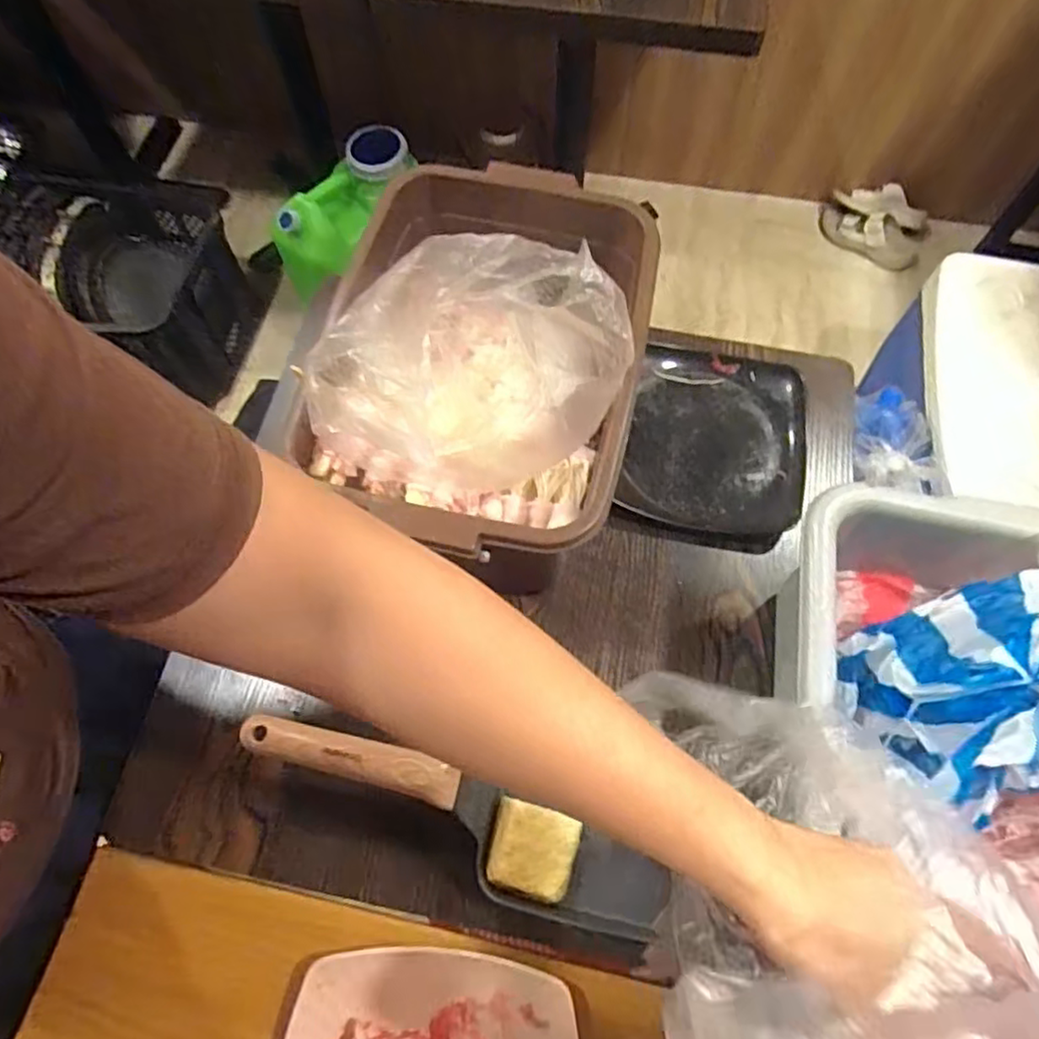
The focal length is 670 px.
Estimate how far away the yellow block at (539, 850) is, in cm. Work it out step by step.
Edges: (490, 837), (574, 864)
True size ≈ 6.9 cm
Size in the image = √((574 - 490)² + (864 - 837)²) = 88 px
Distance = focal length × true size / size in the image = 670 × 6.9 / 88 = 52.5 cm
